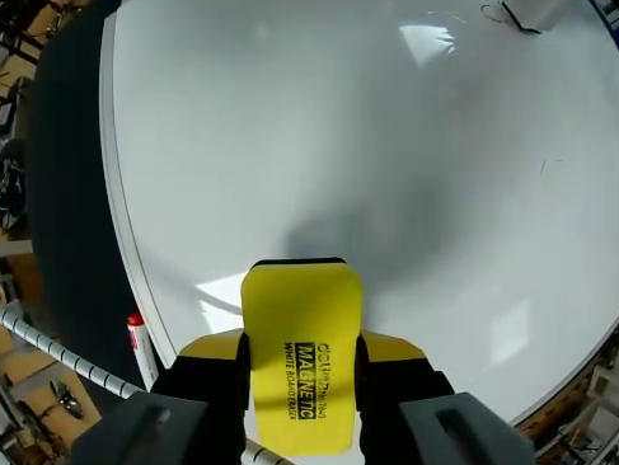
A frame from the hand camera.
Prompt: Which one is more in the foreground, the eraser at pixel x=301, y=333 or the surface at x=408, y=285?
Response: the eraser at pixel x=301, y=333

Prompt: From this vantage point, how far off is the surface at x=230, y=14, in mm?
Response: 155mm

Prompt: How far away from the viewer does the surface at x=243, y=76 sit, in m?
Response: 0.158m

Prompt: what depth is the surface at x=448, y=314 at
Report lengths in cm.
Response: 16.6cm

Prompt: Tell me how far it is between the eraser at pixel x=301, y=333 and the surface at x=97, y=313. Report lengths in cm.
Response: 20.1cm

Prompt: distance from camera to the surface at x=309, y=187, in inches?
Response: 6.4in

